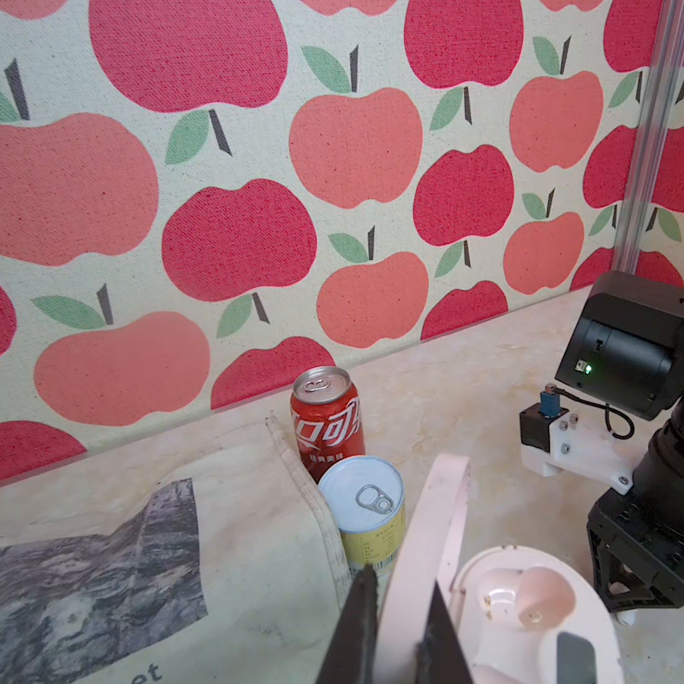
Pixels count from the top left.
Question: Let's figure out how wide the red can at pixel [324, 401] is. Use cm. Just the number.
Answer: 6.0

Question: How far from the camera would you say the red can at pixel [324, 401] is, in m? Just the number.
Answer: 0.374

